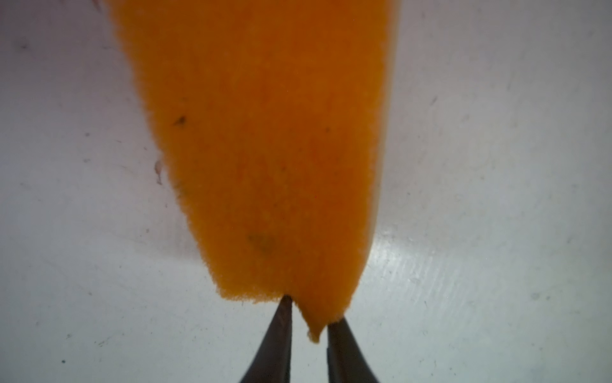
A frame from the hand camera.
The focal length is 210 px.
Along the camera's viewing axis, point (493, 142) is 0.100 m out.
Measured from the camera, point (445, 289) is 0.123 m away.
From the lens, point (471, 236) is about 0.114 m away.
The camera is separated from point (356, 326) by 0.129 m.
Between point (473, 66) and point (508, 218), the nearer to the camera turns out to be point (473, 66).
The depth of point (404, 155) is 0.101 m.
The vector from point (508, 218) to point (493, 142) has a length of 0.041 m.
